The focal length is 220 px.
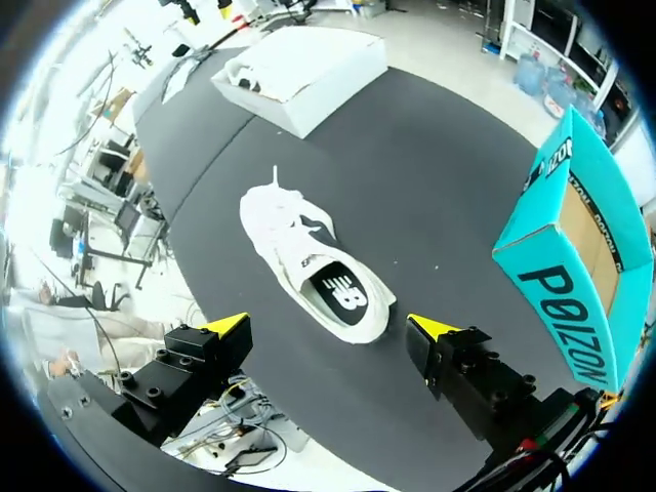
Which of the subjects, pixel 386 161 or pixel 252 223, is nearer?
pixel 252 223

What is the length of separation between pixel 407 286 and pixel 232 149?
0.47m

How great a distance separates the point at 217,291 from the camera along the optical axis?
14.49 inches

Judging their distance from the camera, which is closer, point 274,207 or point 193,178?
point 274,207

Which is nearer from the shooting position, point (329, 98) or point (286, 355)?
point (286, 355)

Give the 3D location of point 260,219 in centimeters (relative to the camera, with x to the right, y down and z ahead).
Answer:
(-9.4, -3.0, 28.6)

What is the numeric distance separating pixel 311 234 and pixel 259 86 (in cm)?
38.9

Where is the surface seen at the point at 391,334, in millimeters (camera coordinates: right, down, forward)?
(86, 131, 279)

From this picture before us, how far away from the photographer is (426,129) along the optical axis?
33.2cm

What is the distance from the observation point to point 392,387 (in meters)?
0.26

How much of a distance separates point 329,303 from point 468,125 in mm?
409

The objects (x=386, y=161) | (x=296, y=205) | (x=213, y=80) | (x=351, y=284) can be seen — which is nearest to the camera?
(x=351, y=284)

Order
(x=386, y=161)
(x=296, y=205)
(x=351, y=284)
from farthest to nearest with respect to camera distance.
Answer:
(x=386, y=161), (x=296, y=205), (x=351, y=284)

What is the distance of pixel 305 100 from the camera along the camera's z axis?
32.1 centimetres

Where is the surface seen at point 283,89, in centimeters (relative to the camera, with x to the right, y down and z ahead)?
(-9.6, -31.2, 35.9)

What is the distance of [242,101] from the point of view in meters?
0.43

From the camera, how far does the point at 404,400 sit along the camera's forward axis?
24.8cm

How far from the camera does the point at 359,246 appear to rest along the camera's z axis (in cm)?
31.9

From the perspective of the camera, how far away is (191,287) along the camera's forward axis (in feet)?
1.28

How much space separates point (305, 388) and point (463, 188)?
1.346ft

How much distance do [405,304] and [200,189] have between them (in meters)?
0.49

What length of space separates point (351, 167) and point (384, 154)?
0.06 meters

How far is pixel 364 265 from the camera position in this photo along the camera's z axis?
30.5 centimetres
